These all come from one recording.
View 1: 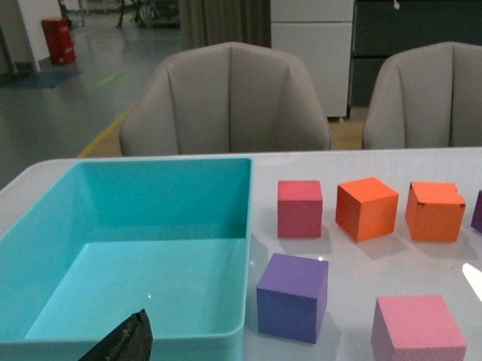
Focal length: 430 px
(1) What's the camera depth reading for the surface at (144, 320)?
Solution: 0.098 meters
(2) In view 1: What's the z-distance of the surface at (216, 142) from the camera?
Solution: 1.104 meters
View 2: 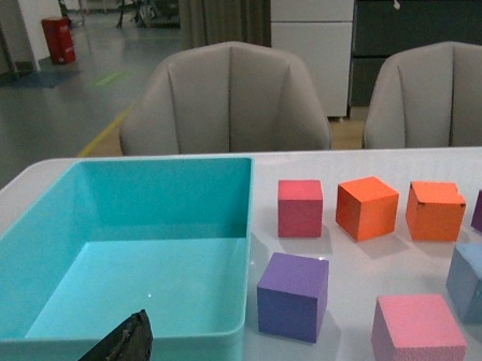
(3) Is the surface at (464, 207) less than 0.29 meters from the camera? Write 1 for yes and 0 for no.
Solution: 0
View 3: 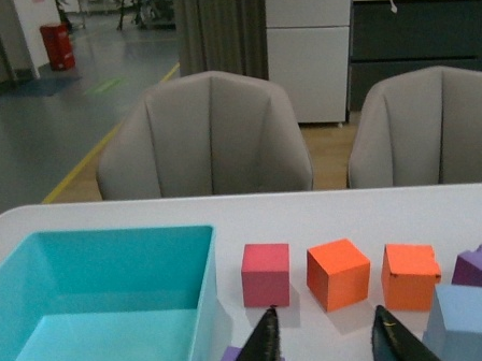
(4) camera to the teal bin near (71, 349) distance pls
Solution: 0.510 meters
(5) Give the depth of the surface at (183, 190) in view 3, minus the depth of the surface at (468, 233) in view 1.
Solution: 0.507 meters
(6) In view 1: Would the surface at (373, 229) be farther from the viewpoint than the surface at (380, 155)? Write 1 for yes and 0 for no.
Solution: 0
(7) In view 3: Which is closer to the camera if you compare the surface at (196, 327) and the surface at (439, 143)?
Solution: The surface at (196, 327)
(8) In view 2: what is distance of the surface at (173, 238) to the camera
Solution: 0.596 meters
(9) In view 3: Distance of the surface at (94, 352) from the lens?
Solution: 0.503 meters
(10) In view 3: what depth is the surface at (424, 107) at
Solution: 1.012 meters
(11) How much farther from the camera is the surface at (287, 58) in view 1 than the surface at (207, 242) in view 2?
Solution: 0.473 meters
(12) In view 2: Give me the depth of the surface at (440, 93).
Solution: 1.061 meters
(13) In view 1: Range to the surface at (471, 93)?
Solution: 1.057 meters
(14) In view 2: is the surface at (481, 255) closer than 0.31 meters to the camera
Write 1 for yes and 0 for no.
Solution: 0
